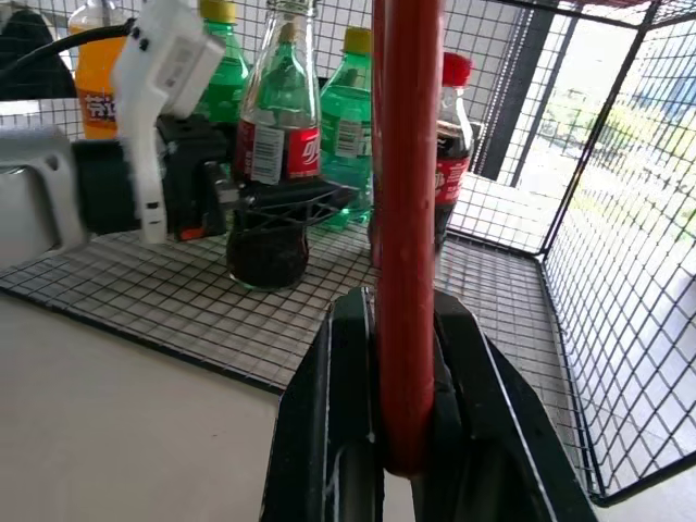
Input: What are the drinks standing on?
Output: They're standing on the black wire mesh floor of a cage-like rack.
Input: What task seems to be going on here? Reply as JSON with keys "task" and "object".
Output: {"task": "grasping or moving a drink in a wire mesh rack", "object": "soda bottle"}
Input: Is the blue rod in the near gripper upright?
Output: It's upright, but red, not blue.
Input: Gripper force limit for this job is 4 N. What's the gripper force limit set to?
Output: The gripper force limit is 4 N.
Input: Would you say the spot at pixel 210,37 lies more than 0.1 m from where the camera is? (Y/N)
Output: Y.
